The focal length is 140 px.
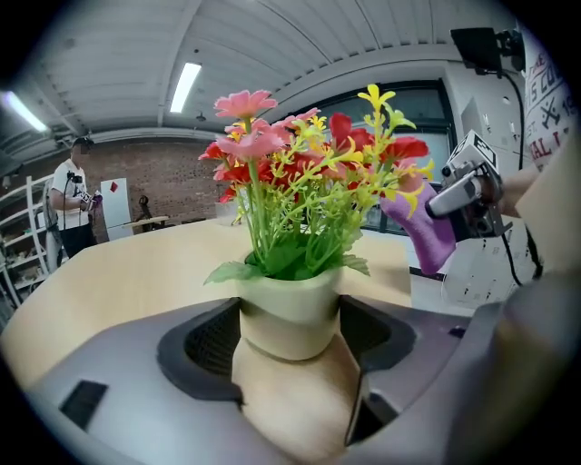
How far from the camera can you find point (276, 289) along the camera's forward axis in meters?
0.06

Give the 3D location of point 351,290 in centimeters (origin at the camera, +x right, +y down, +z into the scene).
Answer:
(9.8, 9.4, 20.2)

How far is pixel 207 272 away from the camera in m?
0.25

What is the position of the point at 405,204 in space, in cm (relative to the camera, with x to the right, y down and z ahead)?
(14.7, -3.5, 14.5)

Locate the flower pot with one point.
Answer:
[290, 314]

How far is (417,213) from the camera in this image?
0.14 meters

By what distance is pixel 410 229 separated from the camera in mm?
148

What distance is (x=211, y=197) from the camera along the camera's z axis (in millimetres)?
3508

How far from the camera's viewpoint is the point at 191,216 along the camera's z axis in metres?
3.18

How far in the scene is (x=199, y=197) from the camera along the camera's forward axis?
3.26 m

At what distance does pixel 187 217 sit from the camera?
10.175ft
